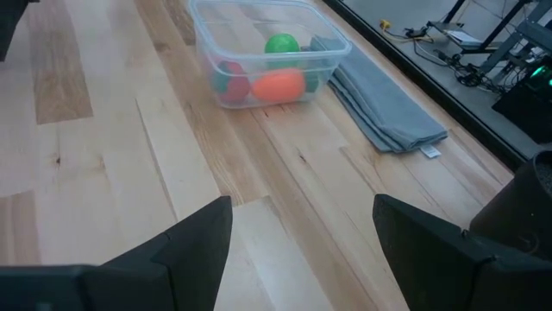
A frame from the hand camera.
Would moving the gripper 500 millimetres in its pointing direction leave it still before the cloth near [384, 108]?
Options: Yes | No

No

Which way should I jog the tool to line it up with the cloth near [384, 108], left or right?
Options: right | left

right

